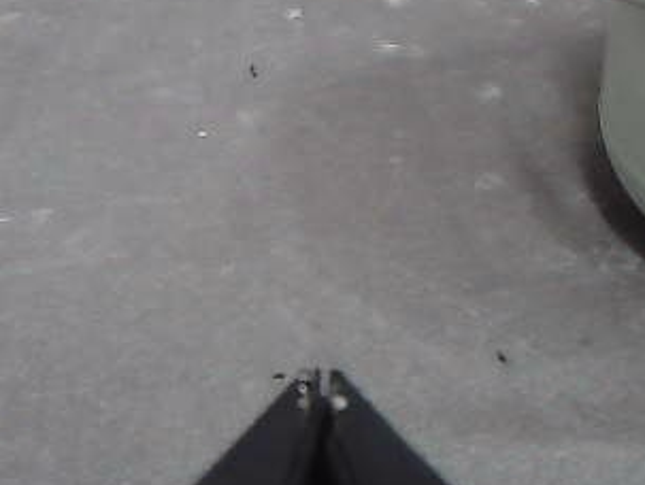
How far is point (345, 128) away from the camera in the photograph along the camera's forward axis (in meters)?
0.449

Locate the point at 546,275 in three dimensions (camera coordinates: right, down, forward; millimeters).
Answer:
(79, 12, 344)

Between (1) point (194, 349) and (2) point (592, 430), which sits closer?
(2) point (592, 430)

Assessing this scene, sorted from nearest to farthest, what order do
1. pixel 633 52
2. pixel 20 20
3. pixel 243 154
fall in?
1. pixel 633 52
2. pixel 243 154
3. pixel 20 20

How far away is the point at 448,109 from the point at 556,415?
206 mm

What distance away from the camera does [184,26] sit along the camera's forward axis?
578mm

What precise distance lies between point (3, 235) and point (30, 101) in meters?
0.131

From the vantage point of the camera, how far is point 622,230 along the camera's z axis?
362 millimetres

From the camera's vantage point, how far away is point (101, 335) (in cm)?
33.7

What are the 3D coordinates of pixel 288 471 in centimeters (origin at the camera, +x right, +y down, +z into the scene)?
(-0.4, 2.4, 10.1)

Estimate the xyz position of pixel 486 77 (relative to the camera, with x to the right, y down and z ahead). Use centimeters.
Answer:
(8.2, -8.3, 48.3)

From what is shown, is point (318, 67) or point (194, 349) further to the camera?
point (318, 67)

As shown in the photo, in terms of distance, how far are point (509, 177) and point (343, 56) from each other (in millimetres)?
155

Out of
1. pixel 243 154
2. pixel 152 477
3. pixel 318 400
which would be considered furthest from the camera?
pixel 243 154

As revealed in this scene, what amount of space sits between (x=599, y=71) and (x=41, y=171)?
274 millimetres

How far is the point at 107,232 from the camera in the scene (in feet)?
1.281

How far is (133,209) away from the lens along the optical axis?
405mm

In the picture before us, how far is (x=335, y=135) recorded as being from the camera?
44.6 cm

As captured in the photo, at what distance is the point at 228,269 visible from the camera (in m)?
0.362

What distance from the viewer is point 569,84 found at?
18.40 inches

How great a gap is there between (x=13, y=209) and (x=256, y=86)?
14.6 cm
